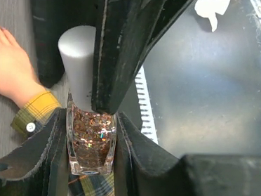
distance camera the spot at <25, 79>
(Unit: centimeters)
Approximately 40.3 cm
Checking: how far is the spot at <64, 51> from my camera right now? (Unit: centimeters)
Approximately 8.3 cm
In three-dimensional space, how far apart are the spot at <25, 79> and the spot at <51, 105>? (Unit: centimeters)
Approximately 6.1 cm
